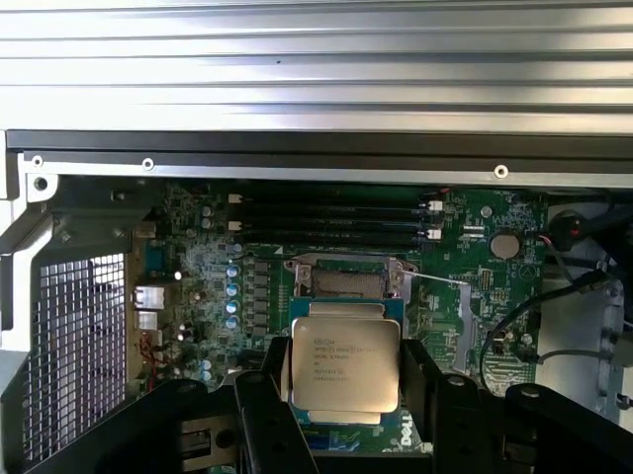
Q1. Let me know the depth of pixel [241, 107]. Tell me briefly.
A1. 324 mm or so.

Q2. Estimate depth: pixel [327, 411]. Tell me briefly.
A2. Maybe 138 mm.

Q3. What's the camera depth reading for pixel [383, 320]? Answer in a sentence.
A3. Pixel [383, 320] sits about 140 mm away.

